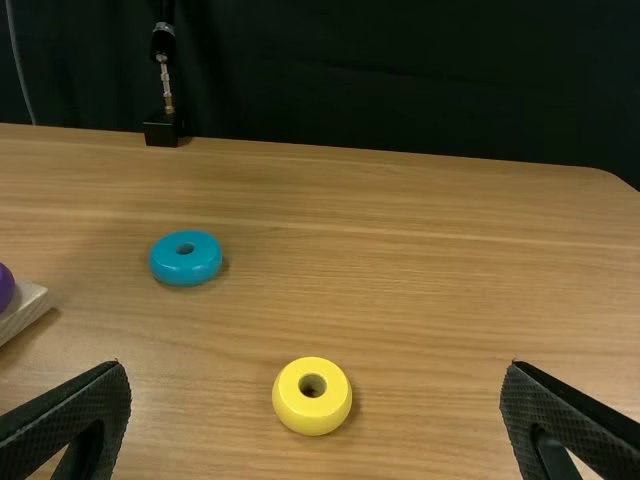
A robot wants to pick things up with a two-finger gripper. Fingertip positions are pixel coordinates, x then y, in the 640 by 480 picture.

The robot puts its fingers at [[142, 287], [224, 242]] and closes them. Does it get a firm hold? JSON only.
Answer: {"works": true}

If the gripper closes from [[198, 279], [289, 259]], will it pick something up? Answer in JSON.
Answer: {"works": false, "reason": "finger_hits_object"}

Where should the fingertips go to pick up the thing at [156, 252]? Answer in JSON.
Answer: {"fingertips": [[137, 271], [233, 256]]}

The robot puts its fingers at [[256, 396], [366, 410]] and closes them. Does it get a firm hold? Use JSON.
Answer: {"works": true}

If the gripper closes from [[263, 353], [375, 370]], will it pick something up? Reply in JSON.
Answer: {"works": false, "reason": "slips"}

